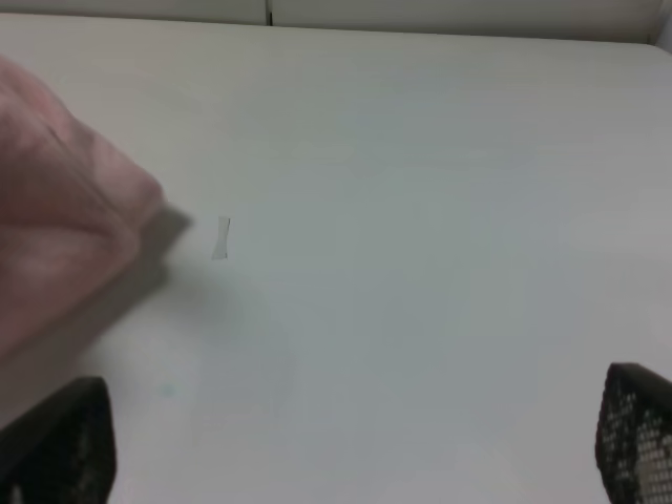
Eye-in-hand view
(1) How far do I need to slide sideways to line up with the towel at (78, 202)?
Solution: Looks like 12.1 centimetres left.
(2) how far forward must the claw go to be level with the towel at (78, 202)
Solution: About 18.2 centimetres.
